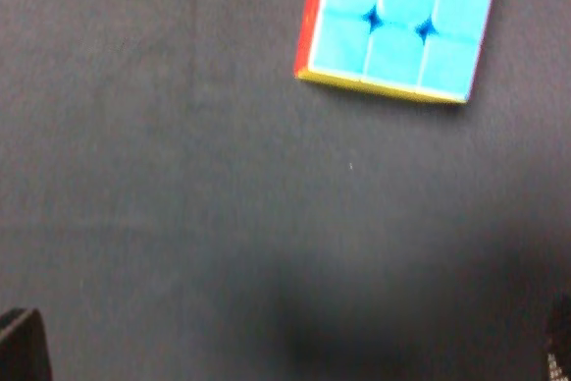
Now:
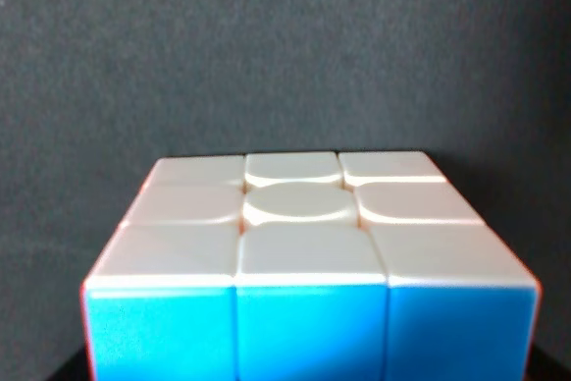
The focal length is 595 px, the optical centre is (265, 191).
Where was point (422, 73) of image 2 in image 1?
out of view
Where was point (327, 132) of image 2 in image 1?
out of view
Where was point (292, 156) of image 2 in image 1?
out of view
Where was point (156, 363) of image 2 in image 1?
out of view
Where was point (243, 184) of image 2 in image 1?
out of view
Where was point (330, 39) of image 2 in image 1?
out of view
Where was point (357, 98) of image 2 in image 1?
out of view
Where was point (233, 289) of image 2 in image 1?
out of view
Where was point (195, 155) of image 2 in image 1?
out of view
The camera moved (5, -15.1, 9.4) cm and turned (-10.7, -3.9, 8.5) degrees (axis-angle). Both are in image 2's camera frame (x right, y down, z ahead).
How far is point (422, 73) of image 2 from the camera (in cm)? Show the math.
In image 1: out of view, so can't triangulate
Estimated depth ≈ 12.9 cm
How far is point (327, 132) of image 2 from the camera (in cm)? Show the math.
In image 1: out of view, so can't triangulate
Estimated depth ≈ 13.2 cm
